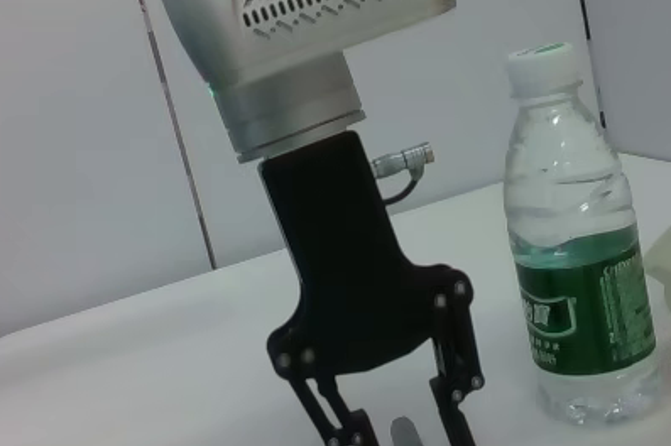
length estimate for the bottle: 18 centimetres
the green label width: 6 centimetres
